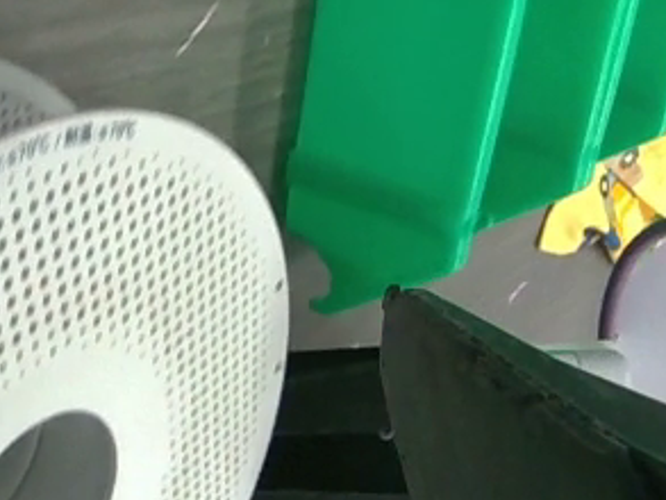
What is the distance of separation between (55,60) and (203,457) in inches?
4.70

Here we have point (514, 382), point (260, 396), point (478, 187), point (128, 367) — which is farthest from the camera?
point (478, 187)

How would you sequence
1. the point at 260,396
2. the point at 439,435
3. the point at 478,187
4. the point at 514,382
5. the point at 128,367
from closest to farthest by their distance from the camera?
1. the point at 514,382
2. the point at 439,435
3. the point at 128,367
4. the point at 260,396
5. the point at 478,187

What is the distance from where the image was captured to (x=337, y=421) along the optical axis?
32.9 centimetres

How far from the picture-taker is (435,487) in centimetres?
13.1

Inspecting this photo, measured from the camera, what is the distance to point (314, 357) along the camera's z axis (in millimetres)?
336

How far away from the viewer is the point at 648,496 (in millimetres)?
84

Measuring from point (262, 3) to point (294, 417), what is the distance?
14.2 centimetres

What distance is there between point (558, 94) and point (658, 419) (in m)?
0.355

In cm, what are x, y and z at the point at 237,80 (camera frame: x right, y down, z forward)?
(-3.4, -6.0, 34.9)

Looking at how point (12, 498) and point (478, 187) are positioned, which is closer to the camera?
point (12, 498)

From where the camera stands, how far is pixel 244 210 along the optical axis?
25.4 cm

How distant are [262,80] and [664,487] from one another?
11.62 inches

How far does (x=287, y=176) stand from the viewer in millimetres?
393

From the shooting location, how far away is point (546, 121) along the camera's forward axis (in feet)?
1.464

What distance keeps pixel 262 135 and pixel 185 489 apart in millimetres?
149

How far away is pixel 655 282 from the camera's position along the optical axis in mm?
1002

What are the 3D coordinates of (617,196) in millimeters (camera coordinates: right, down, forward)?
(208, -42, 809)

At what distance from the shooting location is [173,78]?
316mm

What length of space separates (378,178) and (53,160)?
0.199 metres

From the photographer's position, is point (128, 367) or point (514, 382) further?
point (128, 367)

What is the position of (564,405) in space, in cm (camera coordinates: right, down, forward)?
(2.1, 1.4, 10.0)

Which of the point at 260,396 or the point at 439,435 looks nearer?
the point at 439,435
